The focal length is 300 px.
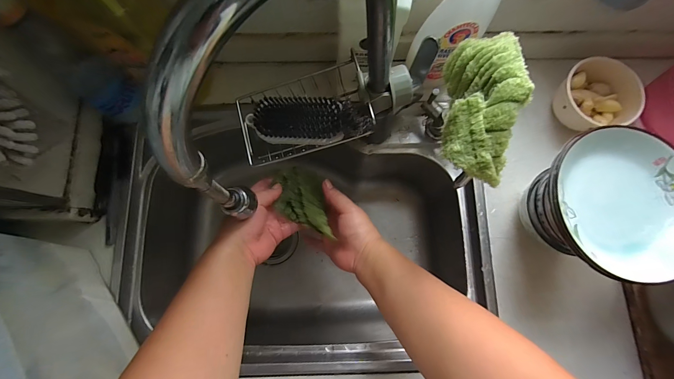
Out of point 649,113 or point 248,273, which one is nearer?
point 248,273

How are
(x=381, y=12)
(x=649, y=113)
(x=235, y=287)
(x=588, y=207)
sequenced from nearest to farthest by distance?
(x=381, y=12), (x=235, y=287), (x=588, y=207), (x=649, y=113)

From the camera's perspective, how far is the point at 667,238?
13.05 inches

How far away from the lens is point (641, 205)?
359 millimetres

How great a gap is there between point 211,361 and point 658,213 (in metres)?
0.515

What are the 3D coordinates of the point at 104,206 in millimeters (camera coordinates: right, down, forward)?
(-369, 26, 472)

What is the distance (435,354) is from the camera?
291 millimetres

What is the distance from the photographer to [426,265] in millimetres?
599

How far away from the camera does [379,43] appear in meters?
0.263

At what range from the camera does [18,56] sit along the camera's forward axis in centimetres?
34.9

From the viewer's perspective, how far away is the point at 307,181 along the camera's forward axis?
434mm

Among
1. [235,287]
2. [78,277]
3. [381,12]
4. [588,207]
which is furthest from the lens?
[78,277]

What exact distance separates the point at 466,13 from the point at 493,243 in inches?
13.03

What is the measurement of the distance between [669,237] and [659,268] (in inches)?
1.62

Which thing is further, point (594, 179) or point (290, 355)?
point (290, 355)

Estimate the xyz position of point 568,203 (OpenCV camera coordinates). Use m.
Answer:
(0.273, 0.017, 0.351)

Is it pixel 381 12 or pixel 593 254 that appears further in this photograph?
pixel 593 254

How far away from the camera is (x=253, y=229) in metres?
0.363

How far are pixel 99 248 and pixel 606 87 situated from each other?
33.23 inches

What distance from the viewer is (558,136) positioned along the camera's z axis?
0.498m

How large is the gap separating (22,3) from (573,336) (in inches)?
32.53

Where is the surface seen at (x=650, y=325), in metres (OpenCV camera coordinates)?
(0.448, 0.194, 0.426)

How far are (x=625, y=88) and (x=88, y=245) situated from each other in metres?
0.873
